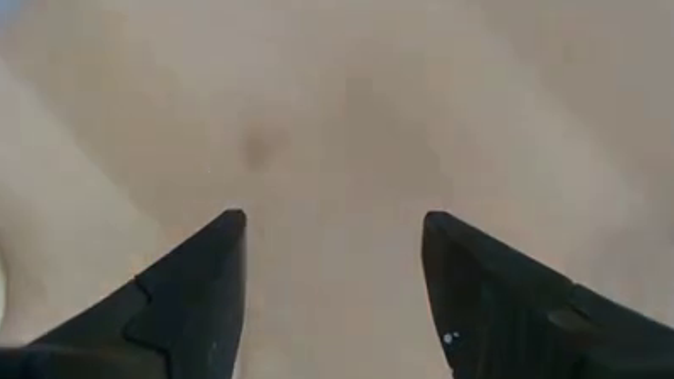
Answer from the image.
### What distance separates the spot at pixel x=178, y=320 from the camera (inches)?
2.5

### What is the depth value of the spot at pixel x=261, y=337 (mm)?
220

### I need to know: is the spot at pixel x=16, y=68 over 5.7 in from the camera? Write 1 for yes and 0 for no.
1

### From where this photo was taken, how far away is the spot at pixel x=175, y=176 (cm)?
20.9

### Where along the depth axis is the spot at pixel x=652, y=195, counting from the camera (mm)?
198

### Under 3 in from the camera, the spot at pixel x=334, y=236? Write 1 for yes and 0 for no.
0

